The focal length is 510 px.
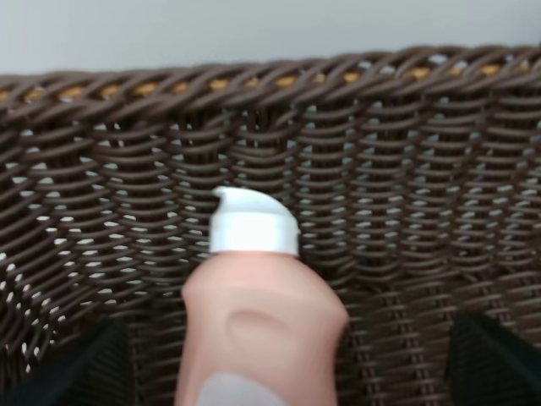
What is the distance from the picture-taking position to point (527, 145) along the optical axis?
0.222 meters

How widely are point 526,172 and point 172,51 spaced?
0.676ft

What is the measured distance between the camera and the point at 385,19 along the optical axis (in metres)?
0.332

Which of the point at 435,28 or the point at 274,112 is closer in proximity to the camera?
the point at 274,112

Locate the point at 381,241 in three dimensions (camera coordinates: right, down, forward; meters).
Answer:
(0.054, 0.019, 0.243)

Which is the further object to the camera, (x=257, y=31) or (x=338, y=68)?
(x=257, y=31)

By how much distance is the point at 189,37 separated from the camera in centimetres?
31.6

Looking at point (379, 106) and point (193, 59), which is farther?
point (193, 59)

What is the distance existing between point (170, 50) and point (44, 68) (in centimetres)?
7.3

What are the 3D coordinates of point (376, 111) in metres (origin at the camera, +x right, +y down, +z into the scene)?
(0.043, -0.035, 0.202)

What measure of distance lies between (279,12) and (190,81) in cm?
16.7

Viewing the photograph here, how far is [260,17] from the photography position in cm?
32.4

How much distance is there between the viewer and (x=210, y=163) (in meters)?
0.209

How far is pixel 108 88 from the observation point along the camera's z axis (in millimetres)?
180

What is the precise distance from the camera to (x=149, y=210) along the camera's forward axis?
0.721 ft

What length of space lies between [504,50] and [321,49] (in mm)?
146

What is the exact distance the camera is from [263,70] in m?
0.185
